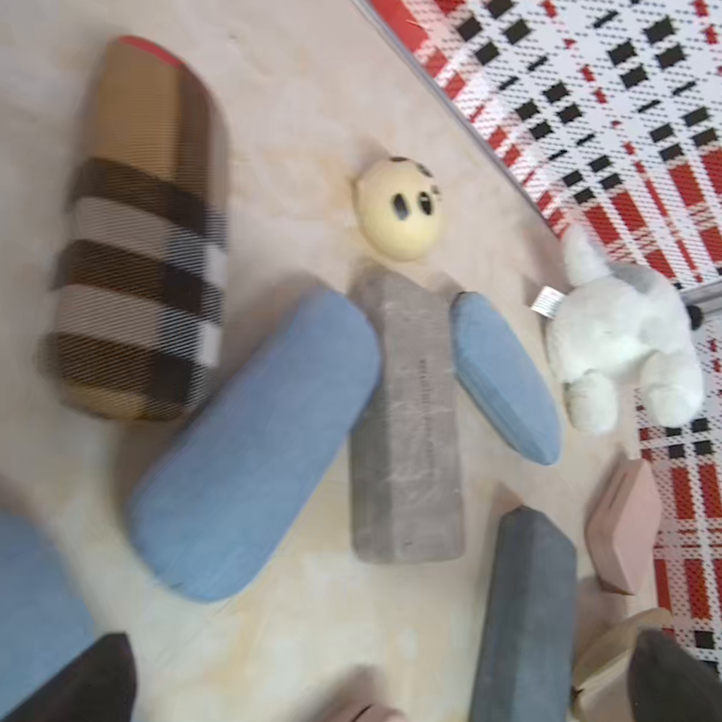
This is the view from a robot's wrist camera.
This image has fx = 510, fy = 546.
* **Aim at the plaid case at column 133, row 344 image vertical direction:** up
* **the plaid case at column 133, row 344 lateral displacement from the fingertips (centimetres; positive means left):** +8.8
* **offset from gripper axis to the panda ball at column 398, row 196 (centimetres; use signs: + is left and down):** [-1.4, -3.3]
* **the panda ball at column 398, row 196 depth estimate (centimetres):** 33.3
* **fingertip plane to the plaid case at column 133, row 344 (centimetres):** 10.5
